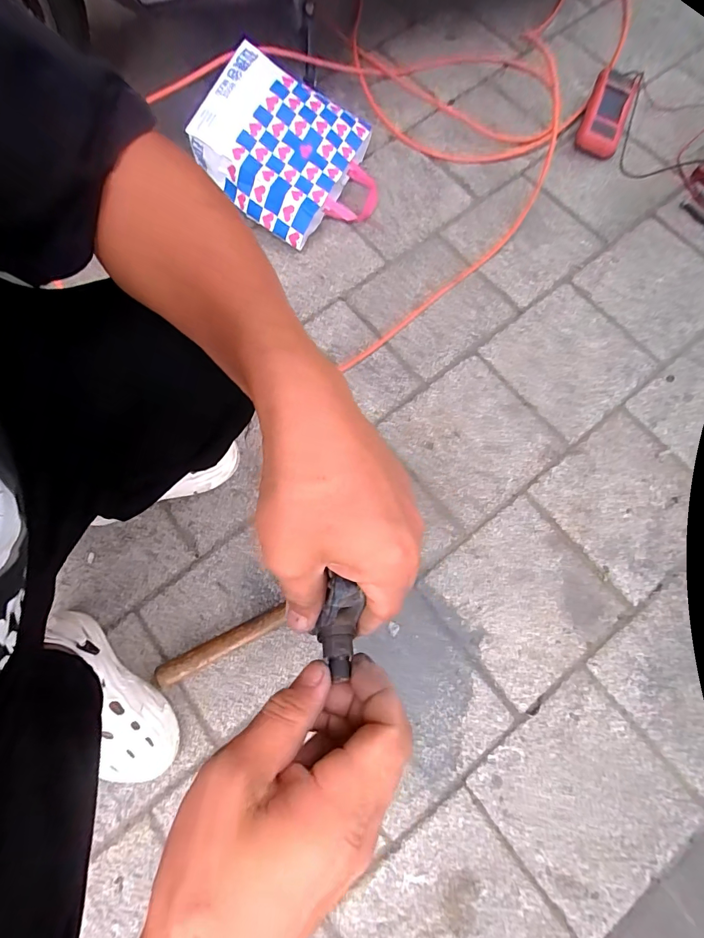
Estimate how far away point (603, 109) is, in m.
0.89
